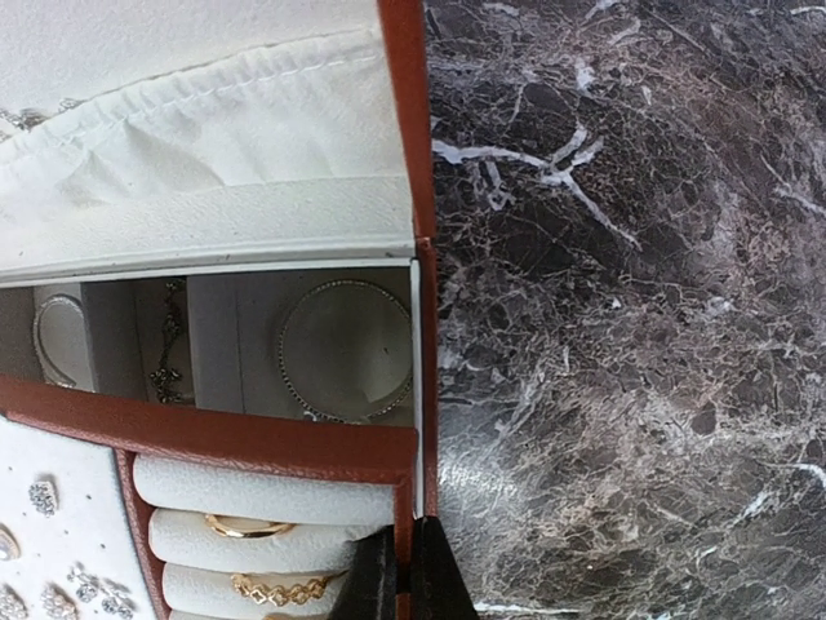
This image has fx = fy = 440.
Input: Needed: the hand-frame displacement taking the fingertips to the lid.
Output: left by 3.8 cm; up by 8.5 cm; forward by 3.8 cm
